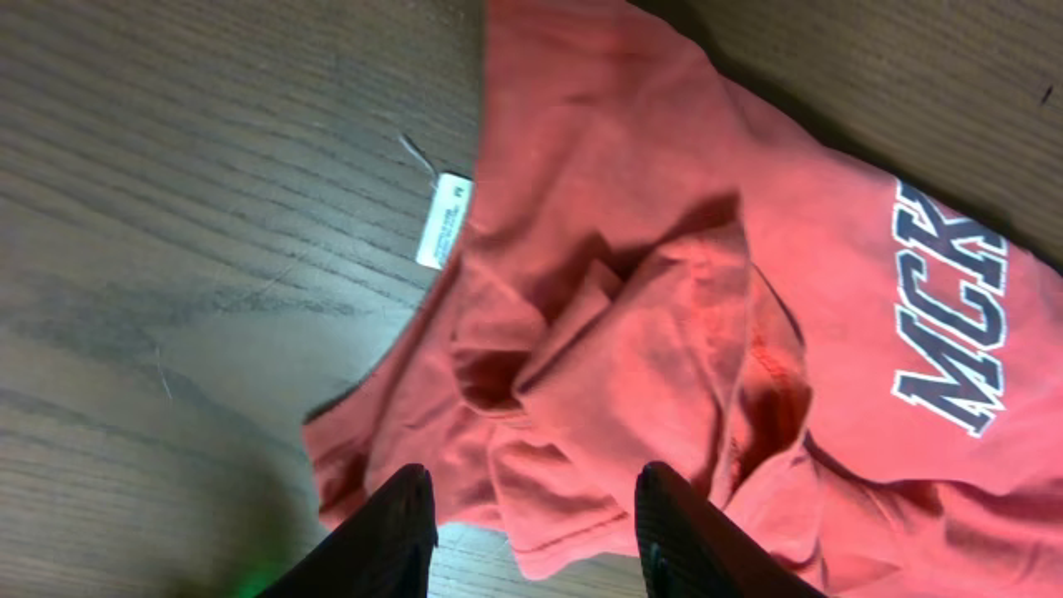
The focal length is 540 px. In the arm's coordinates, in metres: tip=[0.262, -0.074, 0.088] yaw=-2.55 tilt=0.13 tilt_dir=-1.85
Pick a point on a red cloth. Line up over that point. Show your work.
Red cloth: at (715, 308)
Spot straight below the gripper: (505, 297)
Error right in the image ≈ 0.072 m
Error up in the image ≈ -0.002 m
Image right, in the arm's axes = (cos(yaw), sin(yaw)) = (cos(-2.55), sin(-2.55)) = (-0.830, -0.558)
Image up, in the arm's axes = (-sin(yaw), cos(yaw)) = (0.558, -0.830)
Move = error right × image right + error up × image up = 0.072 × (-0.830, -0.558) + (-0.002) × (0.558, -0.830) = (-0.061, -0.039) m
Target = tip + move = (0.262, -0.074) + (-0.061, -0.039) = (0.201, -0.113) m
Length of the move = √((-0.061)² + (-0.039)²) = 0.072 m
Lined up before moving (within 0.02 m)? 0.072 ≥ 0.02, so no
